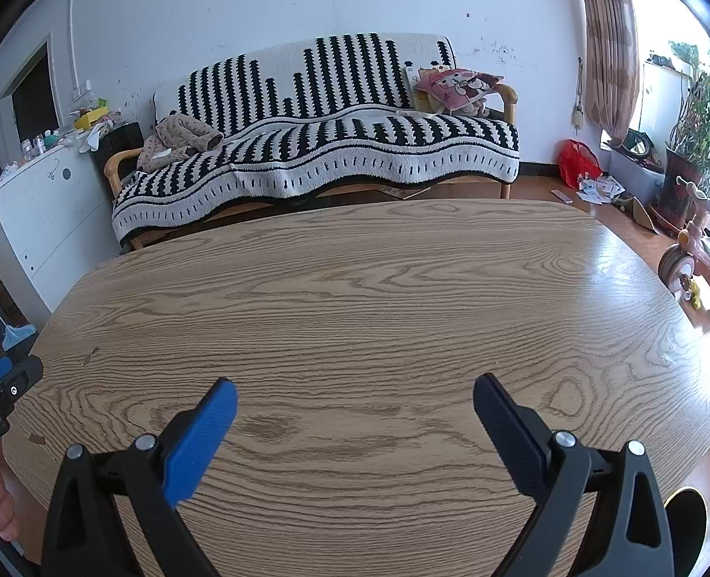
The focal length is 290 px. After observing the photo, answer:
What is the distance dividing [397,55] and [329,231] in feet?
4.239

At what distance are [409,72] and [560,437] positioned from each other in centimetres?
154.6

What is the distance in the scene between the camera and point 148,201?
33.97 inches

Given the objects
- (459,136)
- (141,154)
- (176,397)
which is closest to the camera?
(176,397)

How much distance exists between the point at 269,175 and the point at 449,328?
0.820 metres

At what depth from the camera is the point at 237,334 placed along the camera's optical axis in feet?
0.966

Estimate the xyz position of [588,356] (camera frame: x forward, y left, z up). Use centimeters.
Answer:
(22.0, -23.8, -6.6)

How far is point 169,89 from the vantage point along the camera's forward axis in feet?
3.461

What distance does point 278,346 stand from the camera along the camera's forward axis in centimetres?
27.8

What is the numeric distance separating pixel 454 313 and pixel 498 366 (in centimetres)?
7.5

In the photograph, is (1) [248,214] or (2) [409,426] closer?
(2) [409,426]

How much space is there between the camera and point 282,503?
0.164 metres

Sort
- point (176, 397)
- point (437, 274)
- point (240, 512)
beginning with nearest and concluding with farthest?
point (240, 512) → point (176, 397) → point (437, 274)

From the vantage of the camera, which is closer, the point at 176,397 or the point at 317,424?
the point at 317,424

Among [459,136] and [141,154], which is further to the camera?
[141,154]

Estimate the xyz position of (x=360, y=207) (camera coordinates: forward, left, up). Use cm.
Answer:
(48.5, -1.0, 13.9)

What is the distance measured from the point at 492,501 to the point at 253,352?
9.92 inches

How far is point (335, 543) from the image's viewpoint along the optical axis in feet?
0.458

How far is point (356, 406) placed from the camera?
22.4cm

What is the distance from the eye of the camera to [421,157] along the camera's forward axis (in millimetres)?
898

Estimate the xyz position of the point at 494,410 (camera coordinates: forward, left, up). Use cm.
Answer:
(8.7, -4.9, -4.2)

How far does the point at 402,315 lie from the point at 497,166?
3.061 feet

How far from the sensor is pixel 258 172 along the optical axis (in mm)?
871
